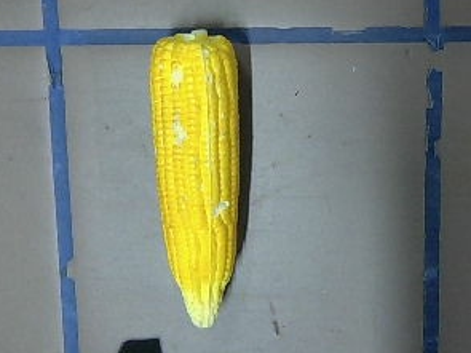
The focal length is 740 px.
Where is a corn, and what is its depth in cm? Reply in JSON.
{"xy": [195, 104], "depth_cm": 42.2}
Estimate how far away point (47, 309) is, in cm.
49.6
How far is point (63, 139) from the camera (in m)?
0.477
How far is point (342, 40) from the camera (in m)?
0.461
